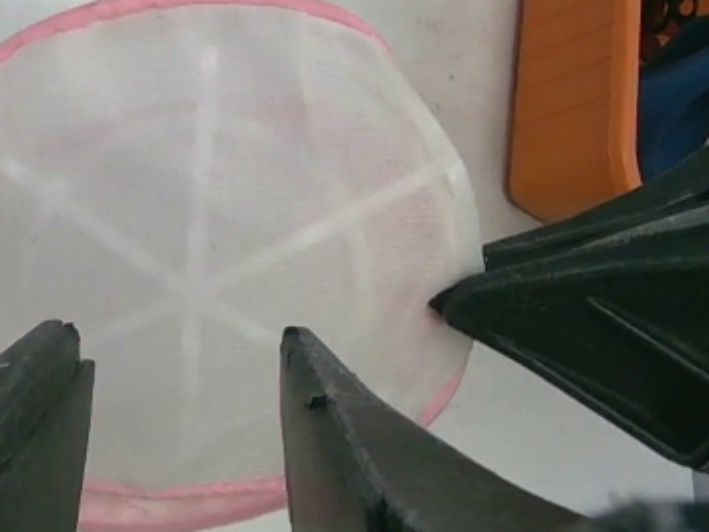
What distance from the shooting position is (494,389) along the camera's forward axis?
2.008 ft

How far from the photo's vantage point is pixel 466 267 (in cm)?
23.7

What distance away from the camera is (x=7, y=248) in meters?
0.211

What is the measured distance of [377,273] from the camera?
22.8cm

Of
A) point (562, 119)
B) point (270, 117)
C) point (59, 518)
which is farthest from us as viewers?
point (562, 119)

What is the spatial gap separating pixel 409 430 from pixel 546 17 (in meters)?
0.591

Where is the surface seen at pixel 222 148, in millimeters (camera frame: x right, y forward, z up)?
(-35, 225, 31)

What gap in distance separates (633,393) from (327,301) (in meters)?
0.088

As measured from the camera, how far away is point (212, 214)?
0.746 feet

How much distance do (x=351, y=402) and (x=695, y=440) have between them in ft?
0.558

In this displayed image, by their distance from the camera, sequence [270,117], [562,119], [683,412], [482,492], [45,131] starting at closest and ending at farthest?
1. [482,492]
2. [45,131]
3. [270,117]
4. [683,412]
5. [562,119]

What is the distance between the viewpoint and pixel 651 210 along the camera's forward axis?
24.8cm

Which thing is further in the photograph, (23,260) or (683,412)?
(683,412)

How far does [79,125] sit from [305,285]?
71mm

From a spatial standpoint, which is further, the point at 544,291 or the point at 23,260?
the point at 544,291

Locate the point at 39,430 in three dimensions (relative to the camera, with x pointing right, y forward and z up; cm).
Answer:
(-4.0, 10.5, -2.1)

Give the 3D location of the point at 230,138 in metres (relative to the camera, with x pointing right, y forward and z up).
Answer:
(-0.033, 0.225, 0.033)

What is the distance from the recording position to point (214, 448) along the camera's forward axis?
23.8cm

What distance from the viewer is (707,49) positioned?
2.007ft

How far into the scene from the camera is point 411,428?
0.100 meters

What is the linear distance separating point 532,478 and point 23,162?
504 mm

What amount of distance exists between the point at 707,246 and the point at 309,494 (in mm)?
162
